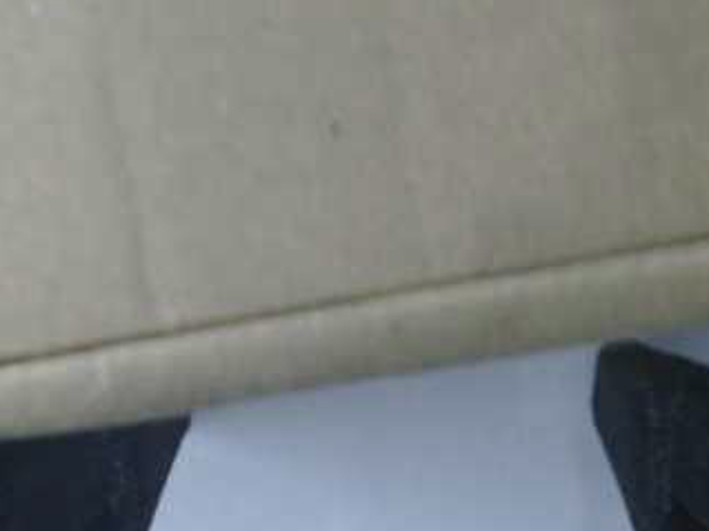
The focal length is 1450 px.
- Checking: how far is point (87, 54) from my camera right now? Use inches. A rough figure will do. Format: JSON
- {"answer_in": 3}
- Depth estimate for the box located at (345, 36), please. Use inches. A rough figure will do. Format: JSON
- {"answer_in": 3}
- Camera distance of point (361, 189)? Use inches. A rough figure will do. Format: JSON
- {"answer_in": 3}
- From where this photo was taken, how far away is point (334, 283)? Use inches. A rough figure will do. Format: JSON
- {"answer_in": 4}
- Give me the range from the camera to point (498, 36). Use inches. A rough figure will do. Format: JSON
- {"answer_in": 3}
